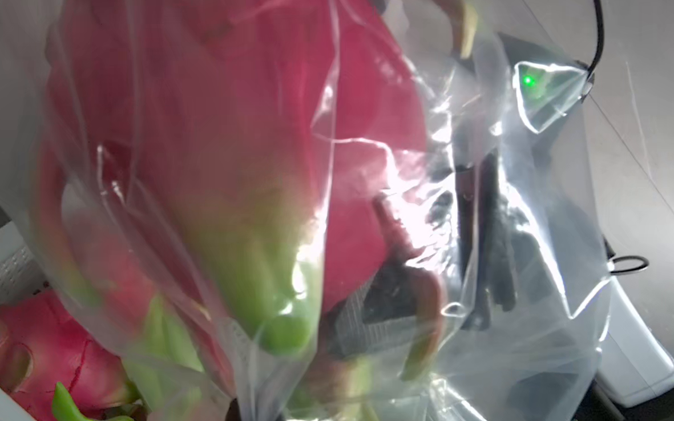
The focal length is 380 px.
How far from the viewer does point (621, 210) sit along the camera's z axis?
0.81 meters

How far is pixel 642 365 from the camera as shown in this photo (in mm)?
354

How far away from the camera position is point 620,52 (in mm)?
758

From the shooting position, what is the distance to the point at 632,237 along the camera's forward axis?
82.0cm

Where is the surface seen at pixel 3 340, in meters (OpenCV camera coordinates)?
(-0.219, 0.082, 0.213)

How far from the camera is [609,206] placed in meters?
0.81

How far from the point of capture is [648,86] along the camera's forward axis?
30.24 inches

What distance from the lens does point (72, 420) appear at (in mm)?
224

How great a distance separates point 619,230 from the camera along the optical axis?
0.82 metres

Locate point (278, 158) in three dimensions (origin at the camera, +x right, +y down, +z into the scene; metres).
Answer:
(-0.010, -0.008, 0.062)

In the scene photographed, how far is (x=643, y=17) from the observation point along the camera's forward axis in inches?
29.45
